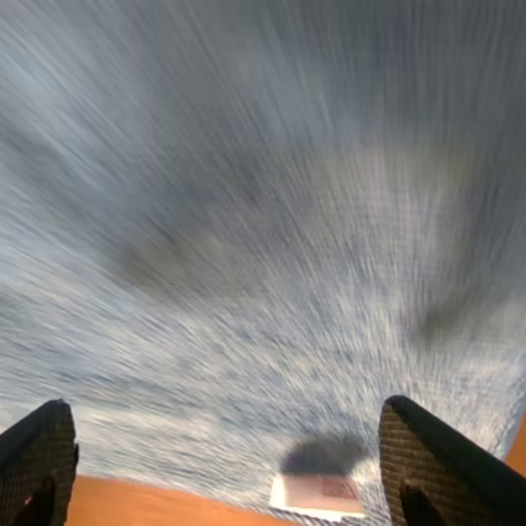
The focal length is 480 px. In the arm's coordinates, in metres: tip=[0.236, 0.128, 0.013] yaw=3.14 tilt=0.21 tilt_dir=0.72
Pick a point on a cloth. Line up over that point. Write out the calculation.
Cloth: at (221, 218)
Where the gripper would land: (238, 337)
Offset right in the picture ≈ -0.004 m
Offset up in the picture ≈ 0.033 m
Picture right, in the arm's axes = (cos(yaw), sin(yaw)) = (cos(3.14), sin(3.14)) = (-1.000, 0.002)
Picture up, in the arm's axes = (-sin(yaw), cos(yaw)) = (-0.002, -1.000)
Move = offset right × picture right + offset up × picture up = -0.004 × (-1.000, 0.002) + 0.033 × (-0.002, -1.000) = (0.004, -0.033) m
New position = tip + move = (0.236, 0.128) + (0.004, -0.033) = (0.240, 0.095) m
Length of the move = √(0.004² + (-0.033)²) = 0.033 m
Lined up to begin with (within 0.02 m)? 0.033 ≥ 0.02, so no
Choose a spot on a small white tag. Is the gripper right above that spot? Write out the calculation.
Small white tag: at (316, 496)
Where the gripper would land: (238, 337)
Offset right in the picture ≈ 0.027 m
Offset up in the picture ≈ -0.065 m
Picture right, in the arm's axes = (cos(yaw), sin(yaw)) = (cos(3.14), sin(3.14)) = (-1.000, 0.002)
Picture up, in the arm's axes = (-sin(yaw), cos(yaw)) = (-0.002, -1.000)
Move = offset right × picture right + offset up × picture up = 0.027 × (-1.000, 0.002) + (-0.065) × (-0.002, -1.000) = (-0.027, 0.065) m
New position = tip + move = (0.236, 0.128) + (-0.027, 0.065) = (0.209, 0.193) m
Length of the move = √((-0.027)² + 0.065²) = 0.070 m
Lined up (within 0.02 m)? 0.070 ≥ 0.02, so no
